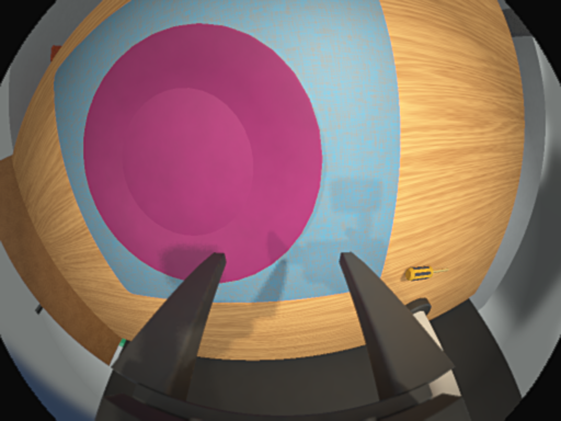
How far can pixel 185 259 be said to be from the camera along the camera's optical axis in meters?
0.201

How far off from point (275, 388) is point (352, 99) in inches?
22.59

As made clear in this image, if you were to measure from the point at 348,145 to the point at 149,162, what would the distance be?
196 millimetres

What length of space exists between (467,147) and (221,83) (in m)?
0.283

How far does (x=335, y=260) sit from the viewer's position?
0.711ft

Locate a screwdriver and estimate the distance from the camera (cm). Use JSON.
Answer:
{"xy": [421, 273], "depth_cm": 21.1}

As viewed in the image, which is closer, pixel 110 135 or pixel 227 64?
pixel 227 64

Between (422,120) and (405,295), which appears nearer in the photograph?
(422,120)

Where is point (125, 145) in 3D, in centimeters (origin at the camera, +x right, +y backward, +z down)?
(-16.6, -14.8, -7.0)

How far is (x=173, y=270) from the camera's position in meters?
0.201

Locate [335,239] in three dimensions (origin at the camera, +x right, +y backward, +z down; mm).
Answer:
(61, -203, 32)

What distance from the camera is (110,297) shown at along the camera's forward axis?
0.294 meters

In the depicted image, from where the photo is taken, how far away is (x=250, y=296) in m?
0.248

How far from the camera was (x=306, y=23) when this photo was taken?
0.107 metres

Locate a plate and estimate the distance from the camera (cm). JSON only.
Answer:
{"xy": [203, 151], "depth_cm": 15.6}

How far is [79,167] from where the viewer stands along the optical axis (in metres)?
0.157

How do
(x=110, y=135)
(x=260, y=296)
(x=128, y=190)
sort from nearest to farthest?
(x=110, y=135) → (x=128, y=190) → (x=260, y=296)

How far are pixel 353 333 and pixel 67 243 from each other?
0.654m

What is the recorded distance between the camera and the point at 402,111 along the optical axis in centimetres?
13.9
